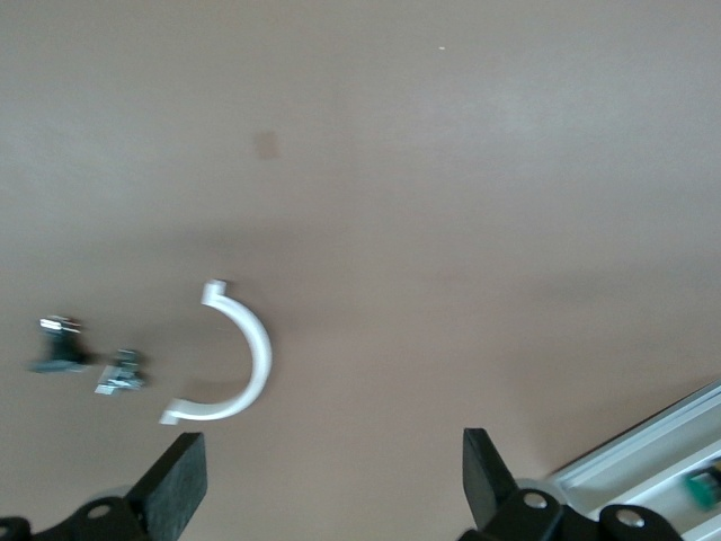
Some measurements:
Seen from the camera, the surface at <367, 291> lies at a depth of 52.5cm.
